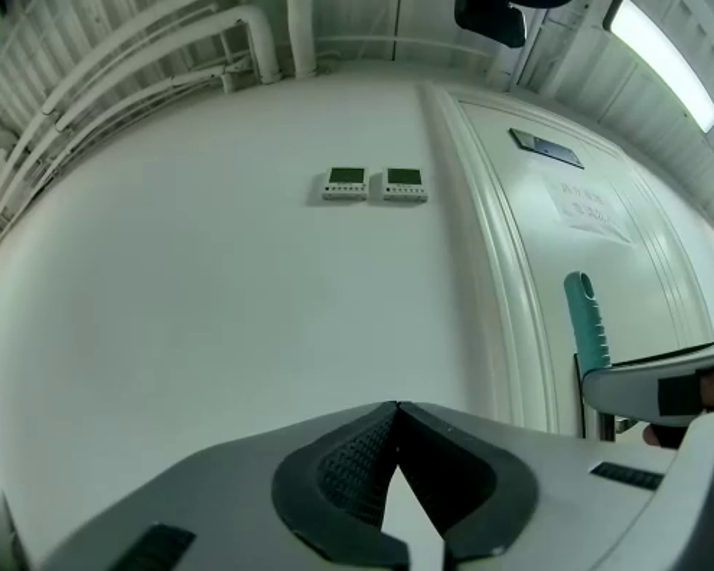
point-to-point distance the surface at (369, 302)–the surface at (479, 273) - 18 cm
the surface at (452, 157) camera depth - 44 cm
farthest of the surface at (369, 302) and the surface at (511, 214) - the surface at (511, 214)
